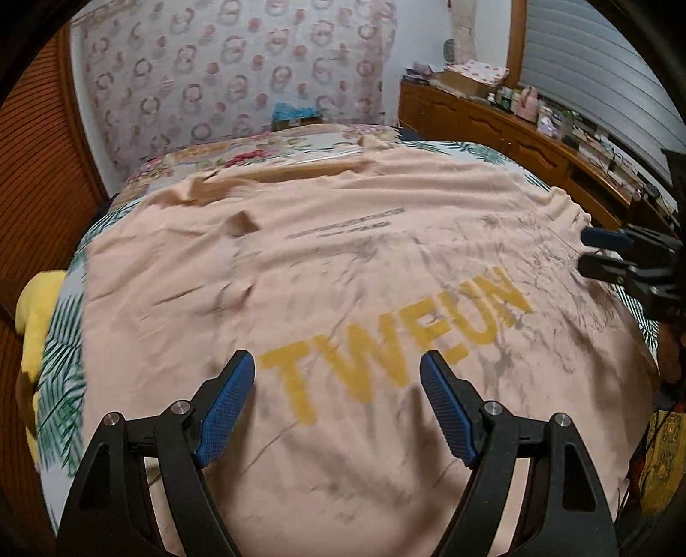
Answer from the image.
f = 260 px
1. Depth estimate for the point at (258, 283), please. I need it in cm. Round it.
Approximately 17 centimeters.
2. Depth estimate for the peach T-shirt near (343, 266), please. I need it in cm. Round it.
Approximately 18 centimeters.
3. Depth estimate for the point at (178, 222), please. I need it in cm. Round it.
Approximately 21 centimeters.
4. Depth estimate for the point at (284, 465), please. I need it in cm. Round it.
Approximately 10 centimeters.
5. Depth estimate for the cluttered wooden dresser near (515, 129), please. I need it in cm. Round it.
Approximately 98 centimeters.
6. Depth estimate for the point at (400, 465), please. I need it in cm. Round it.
Approximately 10 centimeters.
